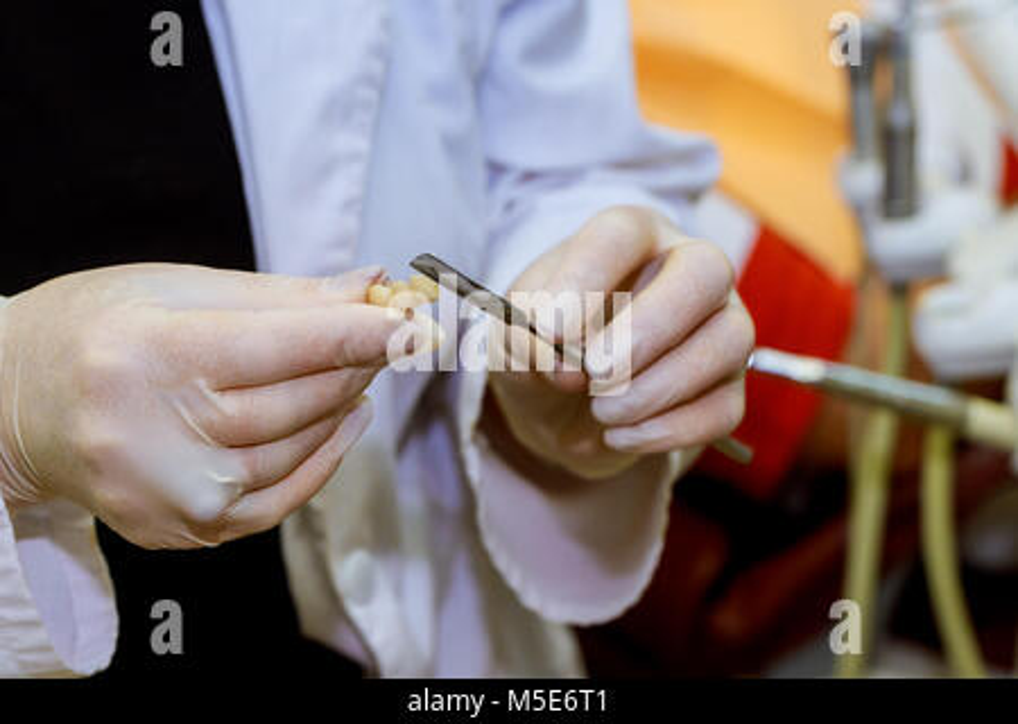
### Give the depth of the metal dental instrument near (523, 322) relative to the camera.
63.4 centimeters

